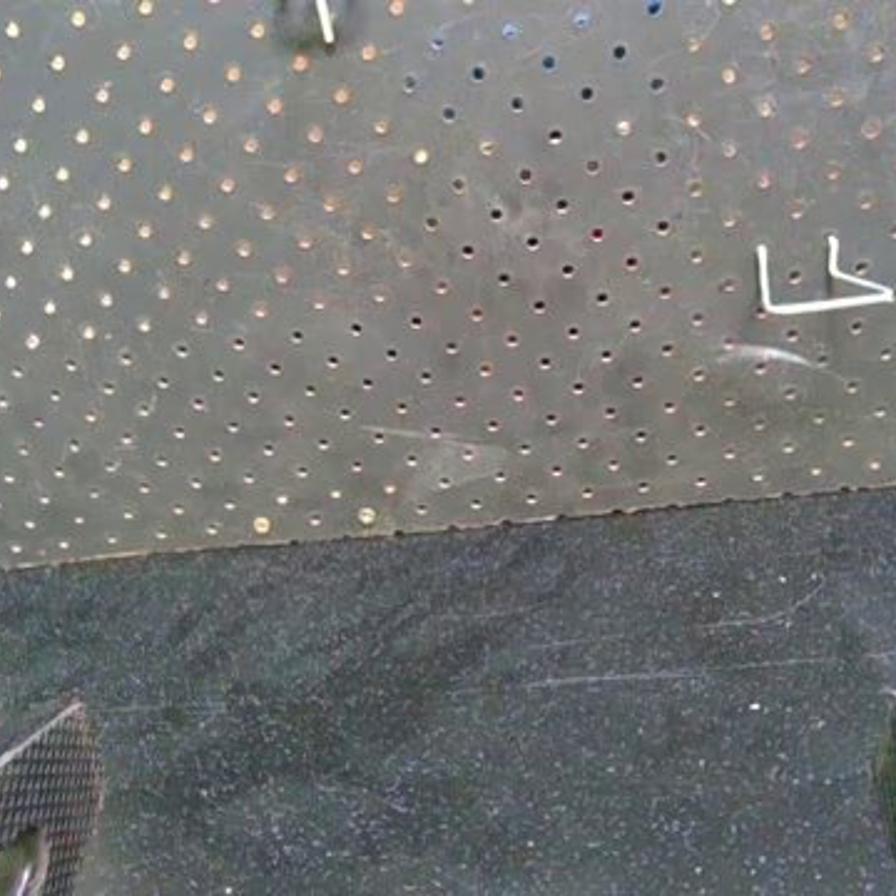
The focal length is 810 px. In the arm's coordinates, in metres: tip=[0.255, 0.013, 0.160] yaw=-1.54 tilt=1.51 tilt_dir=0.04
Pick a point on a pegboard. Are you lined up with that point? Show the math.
Pegboard: pixel (197, 282)
Going straight down, the gripper lands: below the image
Gap right in the image ~ -0.132 m
Gap up in the image ~ 0.255 m
Image right, in the arm's axes = (cos(yaw), sin(yaw)) = (cos(-1.54), sin(-1.54)) = (0.031, -1.000)
Image up, in the arm's axes = (-sin(yaw), cos(yaw)) = (1.000, 0.031)
Move = gap right * image right + gap up * image up = -0.132 * (0.031, -1.000) + 0.255 * (1.000, 0.031) = (0.251, 0.140) m
Target = tip + move = (0.255, 0.013) + (0.251, 0.140) = (0.506, 0.153) m
Distance to move = sqrt(0.251**2 + 0.140**2) = 0.287 m
Lined up (within 0.02 m)? 0.287 >= 0.02, so no
